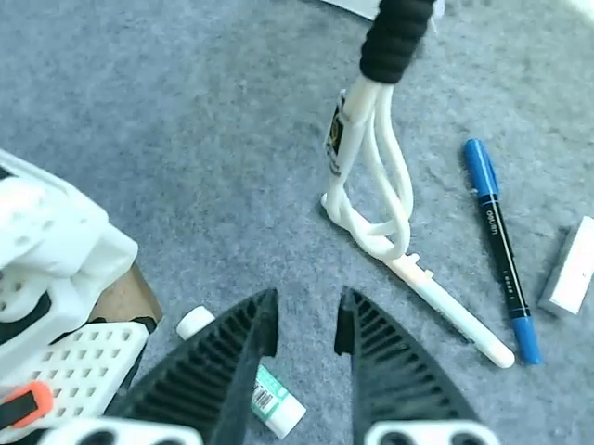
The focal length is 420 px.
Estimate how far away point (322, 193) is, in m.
0.267
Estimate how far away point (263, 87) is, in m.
0.295
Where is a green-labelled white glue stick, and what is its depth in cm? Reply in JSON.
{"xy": [277, 406], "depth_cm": 20.9}
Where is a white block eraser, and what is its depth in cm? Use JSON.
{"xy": [568, 269], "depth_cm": 23.4}
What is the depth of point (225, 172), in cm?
27.3
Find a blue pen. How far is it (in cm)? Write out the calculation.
Position in the image: (497, 241)
Opposite edges: (473, 139), (531, 364)
Span in pixels = √((531 - 473)² + (364 - 139)²) = 232 px
Actual span ≈ 13.6 cm
Depth = focal length · actual span / span in pixels = 420 · 13.6 / 232 = 24.6 cm
